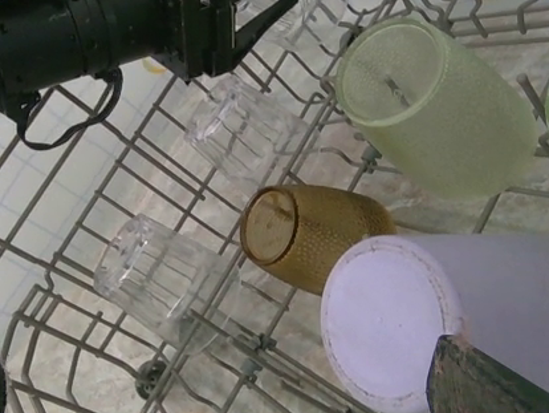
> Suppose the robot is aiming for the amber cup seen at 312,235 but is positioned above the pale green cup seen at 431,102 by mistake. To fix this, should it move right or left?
left
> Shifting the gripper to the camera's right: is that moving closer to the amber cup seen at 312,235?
yes
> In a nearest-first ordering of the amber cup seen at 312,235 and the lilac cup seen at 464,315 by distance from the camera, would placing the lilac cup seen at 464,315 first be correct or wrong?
correct
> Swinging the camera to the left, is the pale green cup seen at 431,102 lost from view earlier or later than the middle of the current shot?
earlier
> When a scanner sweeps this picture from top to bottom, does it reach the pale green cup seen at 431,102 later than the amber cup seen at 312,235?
no
